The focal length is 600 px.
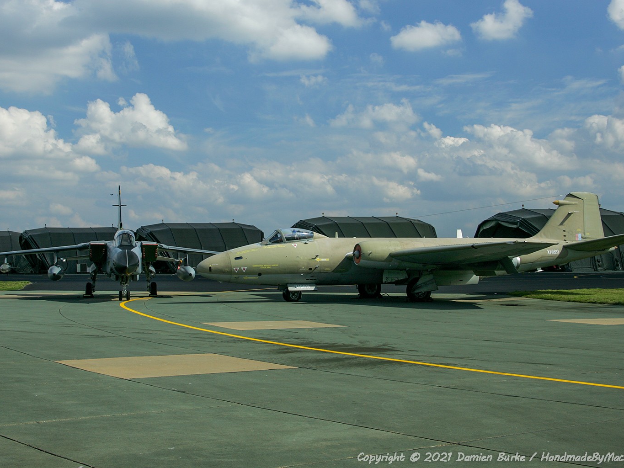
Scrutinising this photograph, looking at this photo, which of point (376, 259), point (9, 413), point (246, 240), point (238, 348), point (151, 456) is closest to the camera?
point (151, 456)

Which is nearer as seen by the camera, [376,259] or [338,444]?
[338,444]

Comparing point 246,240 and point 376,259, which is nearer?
point 376,259

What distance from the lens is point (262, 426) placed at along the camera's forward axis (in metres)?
6.03

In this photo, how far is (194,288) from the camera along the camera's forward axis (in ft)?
127

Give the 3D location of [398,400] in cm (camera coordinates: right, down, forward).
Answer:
(105, 201, 727)

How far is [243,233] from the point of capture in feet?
237

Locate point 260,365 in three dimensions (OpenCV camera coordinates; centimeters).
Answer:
(-85, 216, 986)

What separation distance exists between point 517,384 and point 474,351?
3432 mm

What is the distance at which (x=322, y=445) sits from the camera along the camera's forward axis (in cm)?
541

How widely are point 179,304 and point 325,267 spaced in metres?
6.29

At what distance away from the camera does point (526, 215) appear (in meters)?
61.5

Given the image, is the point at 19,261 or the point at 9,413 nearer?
the point at 9,413

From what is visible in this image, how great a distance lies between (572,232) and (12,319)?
24854 millimetres

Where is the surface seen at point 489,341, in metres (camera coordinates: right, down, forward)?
(3.97, 2.39, 13.36)

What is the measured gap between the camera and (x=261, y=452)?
5201 mm

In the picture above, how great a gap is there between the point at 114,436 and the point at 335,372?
4290 millimetres

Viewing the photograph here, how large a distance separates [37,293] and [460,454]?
3448 centimetres

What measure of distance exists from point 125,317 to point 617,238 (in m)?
20.3

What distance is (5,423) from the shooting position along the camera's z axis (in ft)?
19.8

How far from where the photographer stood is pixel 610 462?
494 cm

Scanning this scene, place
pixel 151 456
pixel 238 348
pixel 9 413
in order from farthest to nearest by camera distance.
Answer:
pixel 238 348, pixel 9 413, pixel 151 456

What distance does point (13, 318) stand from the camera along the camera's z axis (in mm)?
18531
